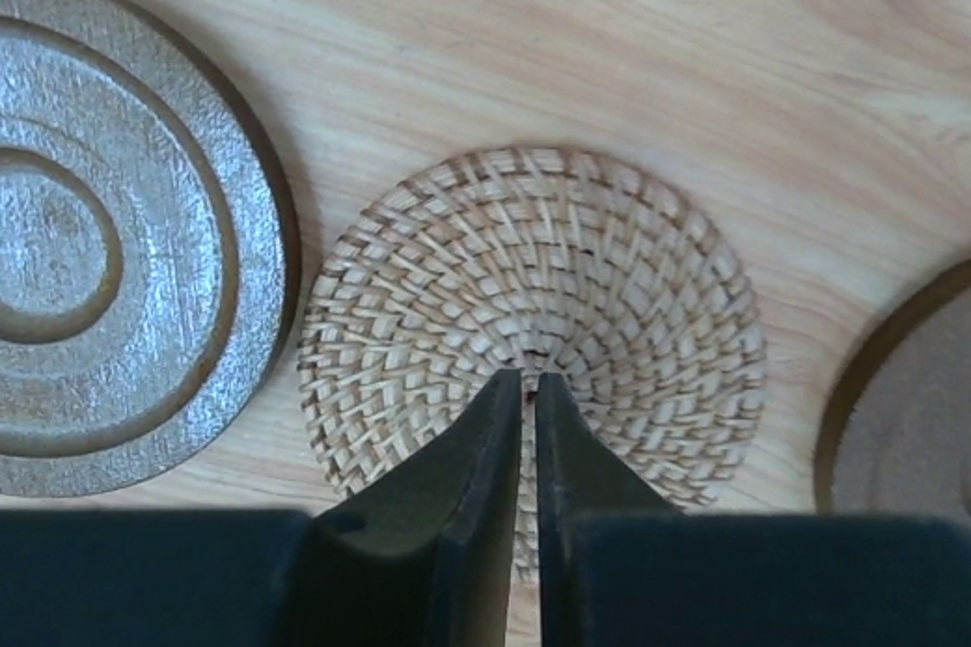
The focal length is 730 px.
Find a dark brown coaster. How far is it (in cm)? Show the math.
Location: (136, 248)
Edges: (133, 8), (133, 481)
Size in the image = 481 - 8 = 473 px
Physical size ≈ 9.9 cm
Depth = focal length · physical size / size in the image = 730 · 9.9 / 473 = 15.3 cm
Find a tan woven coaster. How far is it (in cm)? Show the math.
Location: (537, 261)
Edges: (305, 315), (764, 333)
Size in the image = √((764 - 305)² + (333 - 315)²) = 459 px
Physical size ≈ 10.3 cm
Depth = focal length · physical size / size in the image = 730 · 10.3 / 459 = 16.4 cm
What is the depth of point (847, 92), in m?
0.16
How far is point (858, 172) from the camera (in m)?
0.16
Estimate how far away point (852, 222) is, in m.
0.16
